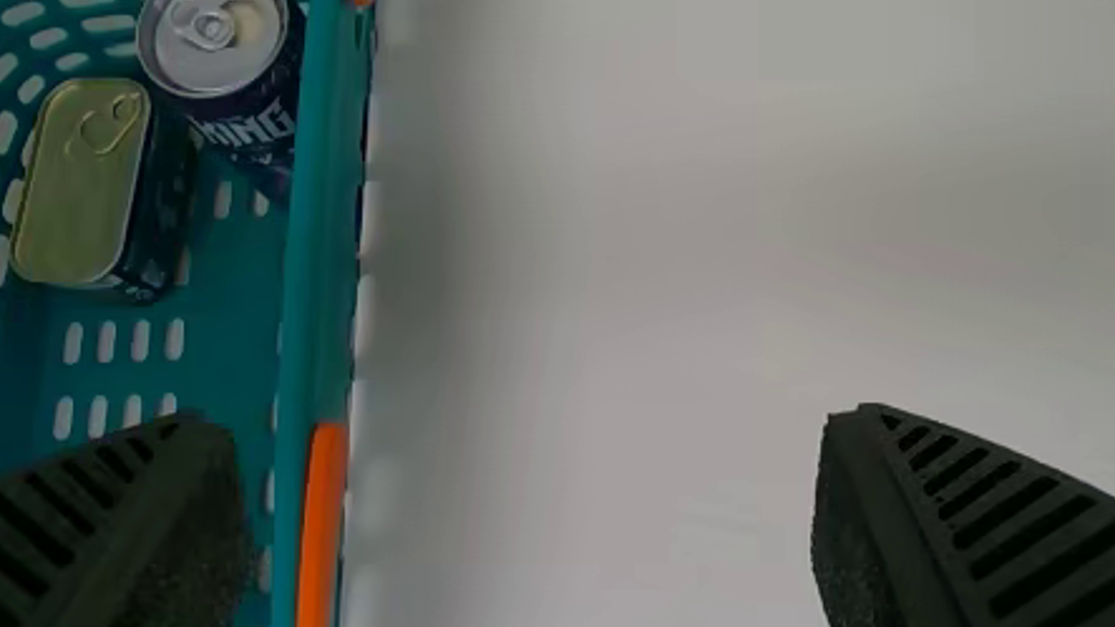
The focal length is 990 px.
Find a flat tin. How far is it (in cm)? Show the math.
Location: (81, 185)
Endpoints: (86, 289), (126, 78)
Apparent size = sqrt((126 - 86)^2 + (289 - 78)^2) = 215 px
True size ≈ 10.2 cm
Depth = focal length * true size / apparent size = 990 * 10.2 / 215 = 47.0 cm
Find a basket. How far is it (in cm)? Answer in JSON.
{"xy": [318, 210], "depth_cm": 25.9}
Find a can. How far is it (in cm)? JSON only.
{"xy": [217, 28], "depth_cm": 33.6}
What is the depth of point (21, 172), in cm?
47.5
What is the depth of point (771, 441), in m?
0.298
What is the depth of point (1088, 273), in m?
0.301
